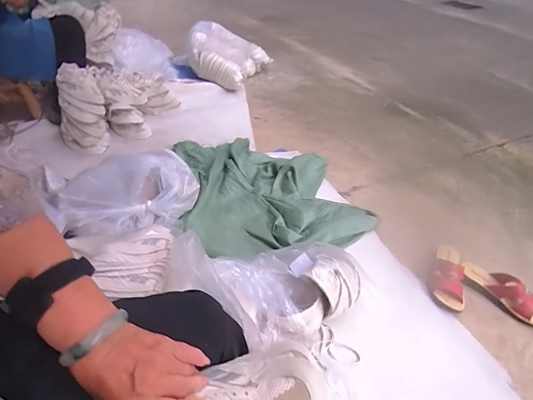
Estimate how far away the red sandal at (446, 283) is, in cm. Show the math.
Edge pixels: (448, 245), (451, 310)
Real size ≈ 18.0 cm
Size in the image = √((451 − 448)² + (310 − 245)²) = 65 px
Focal length ≈ 330 px
Depth = focal length × real size / size in the image = 330 × 18.0 / 65 = 91.4 cm
